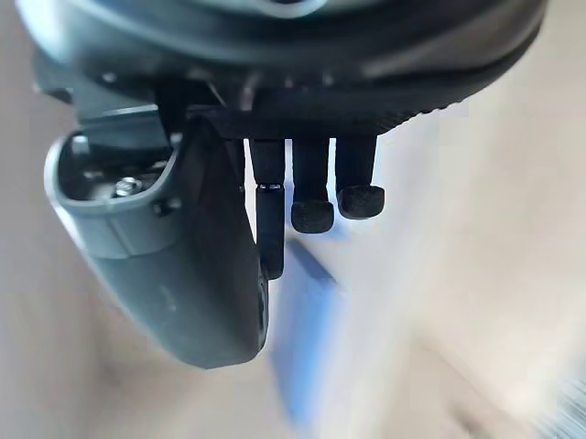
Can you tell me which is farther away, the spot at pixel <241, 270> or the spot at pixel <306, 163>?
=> the spot at pixel <306, 163>
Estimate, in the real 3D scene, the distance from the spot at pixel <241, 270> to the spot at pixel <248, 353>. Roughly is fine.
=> 3 centimetres
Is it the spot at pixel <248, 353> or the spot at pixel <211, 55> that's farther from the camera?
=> the spot at pixel <248, 353>
